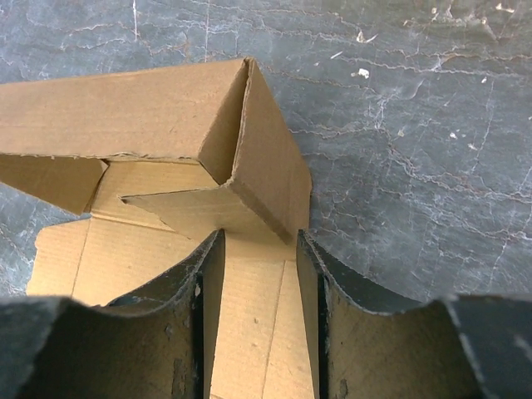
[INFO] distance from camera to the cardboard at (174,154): 10.3 cm
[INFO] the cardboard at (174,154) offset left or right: left: 2.6 cm
